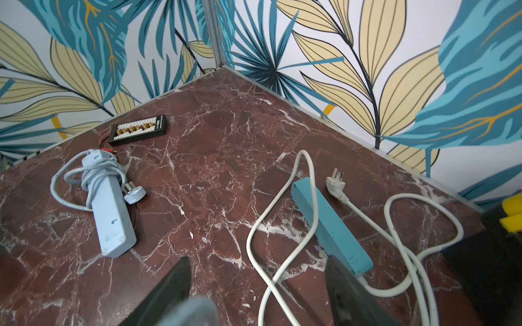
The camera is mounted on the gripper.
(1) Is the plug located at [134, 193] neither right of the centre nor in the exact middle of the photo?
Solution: yes
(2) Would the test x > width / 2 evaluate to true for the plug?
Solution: no
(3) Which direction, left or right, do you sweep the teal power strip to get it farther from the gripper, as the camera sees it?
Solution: right
